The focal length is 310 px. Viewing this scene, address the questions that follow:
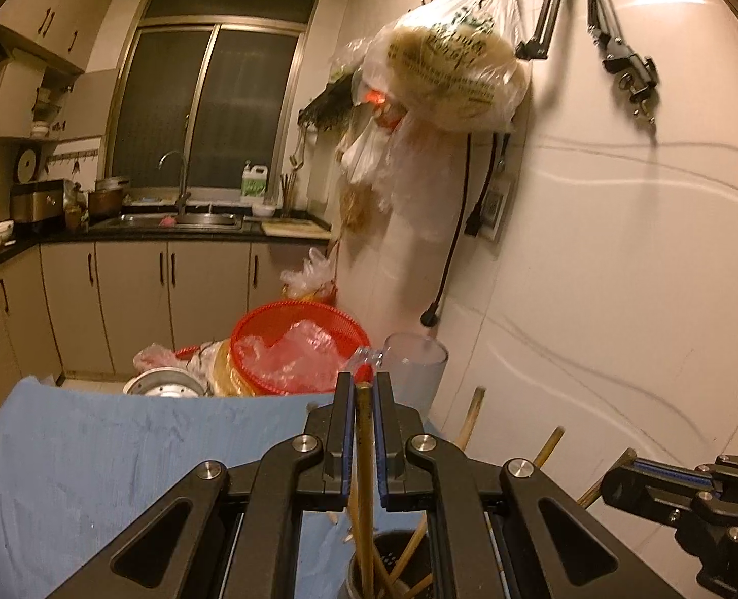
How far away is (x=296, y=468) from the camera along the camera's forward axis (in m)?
0.07

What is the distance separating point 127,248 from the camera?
0.99 meters

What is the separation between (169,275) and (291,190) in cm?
84.7

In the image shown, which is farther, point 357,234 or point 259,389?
point 357,234

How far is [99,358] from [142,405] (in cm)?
125.2

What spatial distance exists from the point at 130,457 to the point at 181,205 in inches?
57.88

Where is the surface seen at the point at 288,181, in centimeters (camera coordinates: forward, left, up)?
(163.4, 45.1, 66.6)

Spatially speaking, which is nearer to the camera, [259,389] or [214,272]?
[259,389]

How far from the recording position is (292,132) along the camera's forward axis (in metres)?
1.56

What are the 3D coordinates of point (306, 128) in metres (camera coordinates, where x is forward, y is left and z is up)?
(1.555, 0.353, 0.971)

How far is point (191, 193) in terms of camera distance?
1.52m

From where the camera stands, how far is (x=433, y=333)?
643mm

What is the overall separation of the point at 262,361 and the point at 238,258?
76.2cm

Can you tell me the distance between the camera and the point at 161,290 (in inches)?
44.10

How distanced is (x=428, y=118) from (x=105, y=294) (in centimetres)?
140.3

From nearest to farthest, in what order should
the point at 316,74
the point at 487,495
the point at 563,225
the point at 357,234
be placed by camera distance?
the point at 487,495 → the point at 563,225 → the point at 357,234 → the point at 316,74

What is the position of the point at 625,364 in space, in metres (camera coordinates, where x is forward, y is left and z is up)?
(0.272, -0.306, -0.076)

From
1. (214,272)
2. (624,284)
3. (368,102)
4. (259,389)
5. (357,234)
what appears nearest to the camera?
(624,284)

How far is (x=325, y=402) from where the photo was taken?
1.490 ft

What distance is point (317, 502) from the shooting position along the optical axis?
6.4 cm

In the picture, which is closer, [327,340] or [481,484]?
[481,484]

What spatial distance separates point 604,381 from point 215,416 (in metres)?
0.51

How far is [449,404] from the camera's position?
0.58 metres
